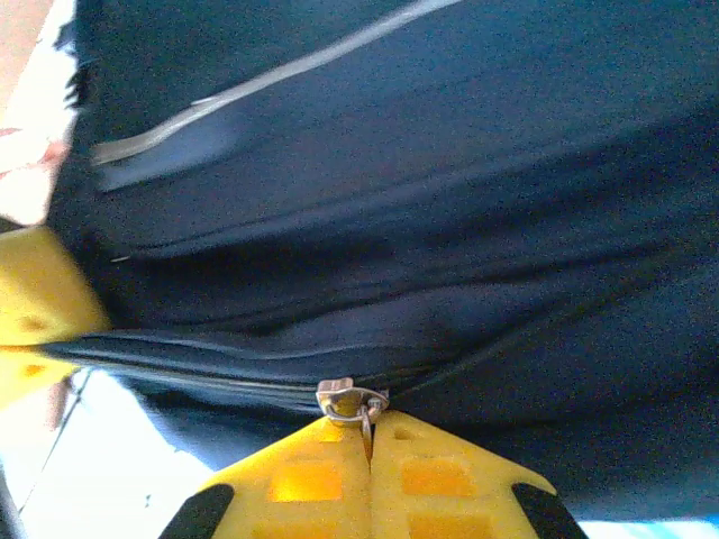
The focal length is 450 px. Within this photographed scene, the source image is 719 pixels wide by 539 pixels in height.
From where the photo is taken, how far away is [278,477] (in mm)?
68

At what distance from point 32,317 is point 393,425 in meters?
0.099

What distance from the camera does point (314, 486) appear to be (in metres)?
0.071

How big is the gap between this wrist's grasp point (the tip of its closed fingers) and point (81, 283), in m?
0.102

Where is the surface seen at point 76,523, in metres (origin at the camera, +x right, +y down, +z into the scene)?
(-0.181, 0.160, 0.282)

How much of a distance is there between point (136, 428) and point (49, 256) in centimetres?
17.8

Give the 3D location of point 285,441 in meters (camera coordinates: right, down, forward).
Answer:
(-0.013, 0.029, 0.077)

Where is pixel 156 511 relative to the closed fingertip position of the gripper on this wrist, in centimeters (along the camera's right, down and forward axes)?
(-11.7, 10.0, 15.6)

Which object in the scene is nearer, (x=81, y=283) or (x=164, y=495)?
(x=81, y=283)

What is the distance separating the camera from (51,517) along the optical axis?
0.973 feet

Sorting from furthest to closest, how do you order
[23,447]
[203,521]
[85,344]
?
1. [23,447]
2. [85,344]
3. [203,521]

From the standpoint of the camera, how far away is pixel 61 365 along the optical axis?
123 mm

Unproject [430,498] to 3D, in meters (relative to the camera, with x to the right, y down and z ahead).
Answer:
(0.010, 0.031, 0.061)

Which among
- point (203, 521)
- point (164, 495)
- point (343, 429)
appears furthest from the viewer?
point (164, 495)

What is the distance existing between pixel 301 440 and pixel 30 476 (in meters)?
0.349

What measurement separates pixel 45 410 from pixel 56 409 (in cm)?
1.3

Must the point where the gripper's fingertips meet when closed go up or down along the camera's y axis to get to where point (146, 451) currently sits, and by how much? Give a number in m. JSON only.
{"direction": "down", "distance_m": 0.071}

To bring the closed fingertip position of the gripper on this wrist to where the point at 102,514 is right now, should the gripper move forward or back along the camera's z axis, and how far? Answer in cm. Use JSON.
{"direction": "forward", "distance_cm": 17.8}

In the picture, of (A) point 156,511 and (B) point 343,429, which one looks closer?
(B) point 343,429

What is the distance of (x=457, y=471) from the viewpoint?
69 mm

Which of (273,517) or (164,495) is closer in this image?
(273,517)

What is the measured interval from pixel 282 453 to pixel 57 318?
0.277 feet

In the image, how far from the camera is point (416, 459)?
70 mm

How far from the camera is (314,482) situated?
0.071 metres

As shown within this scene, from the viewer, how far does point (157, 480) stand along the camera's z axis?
0.827 ft

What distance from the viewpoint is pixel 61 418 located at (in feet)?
1.015

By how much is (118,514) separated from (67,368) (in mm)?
193
